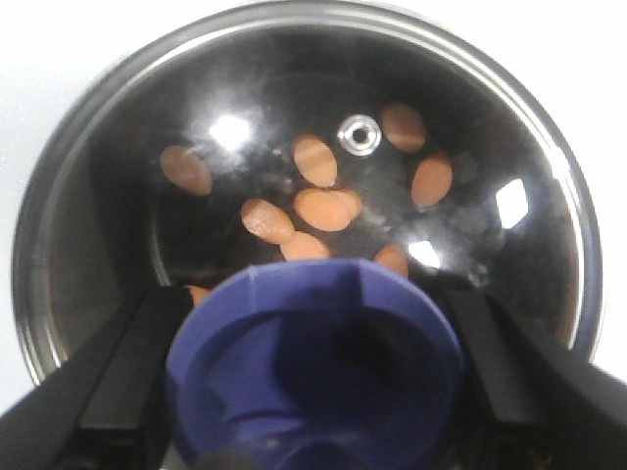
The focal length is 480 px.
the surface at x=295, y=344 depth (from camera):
10 centimetres
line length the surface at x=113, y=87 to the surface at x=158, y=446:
10 centimetres
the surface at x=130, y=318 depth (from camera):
9 centimetres
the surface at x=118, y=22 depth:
22 centimetres
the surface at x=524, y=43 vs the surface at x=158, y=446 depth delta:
14 centimetres
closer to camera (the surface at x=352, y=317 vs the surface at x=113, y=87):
the surface at x=352, y=317
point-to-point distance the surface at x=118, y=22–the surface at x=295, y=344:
19 centimetres
